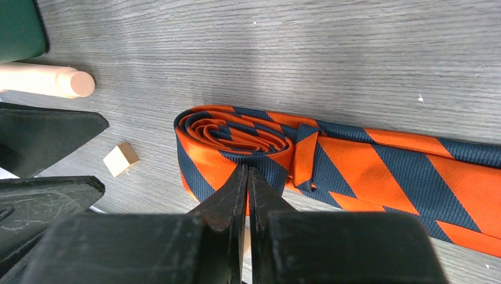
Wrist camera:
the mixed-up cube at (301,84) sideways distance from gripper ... Mixed-up cube not found
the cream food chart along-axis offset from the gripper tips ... Not in frame
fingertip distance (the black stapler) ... No black stapler in view
